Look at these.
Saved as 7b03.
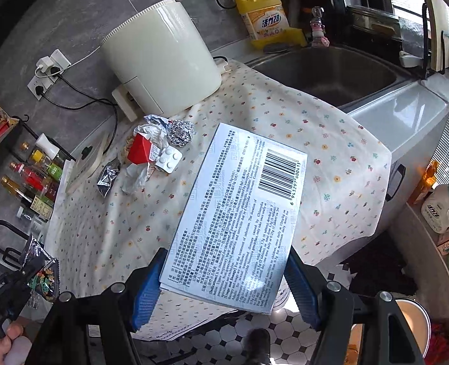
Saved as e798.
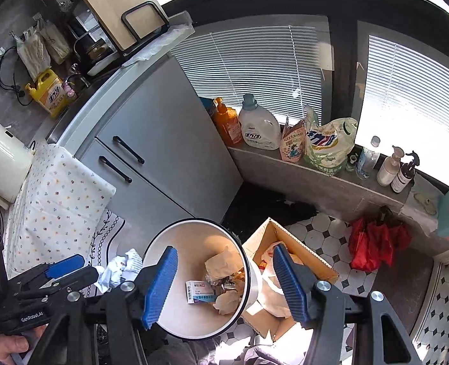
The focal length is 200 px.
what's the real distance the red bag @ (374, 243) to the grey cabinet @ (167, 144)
86.5 cm
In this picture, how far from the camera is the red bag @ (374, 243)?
59.6 cm
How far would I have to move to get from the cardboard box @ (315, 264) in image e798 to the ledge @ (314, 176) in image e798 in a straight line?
34.3 cm
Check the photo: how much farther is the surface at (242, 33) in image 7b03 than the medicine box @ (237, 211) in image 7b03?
41.5 cm
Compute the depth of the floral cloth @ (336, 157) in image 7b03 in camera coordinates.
20.2 cm
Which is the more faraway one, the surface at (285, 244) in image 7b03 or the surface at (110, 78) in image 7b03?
The surface at (110, 78) in image 7b03
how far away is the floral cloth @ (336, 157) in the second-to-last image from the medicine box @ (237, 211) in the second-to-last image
16.5 cm
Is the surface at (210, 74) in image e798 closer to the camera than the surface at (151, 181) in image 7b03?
No
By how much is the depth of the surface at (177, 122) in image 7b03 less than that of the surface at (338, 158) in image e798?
25.0 cm
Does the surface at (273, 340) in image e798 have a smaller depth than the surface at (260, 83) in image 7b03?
No
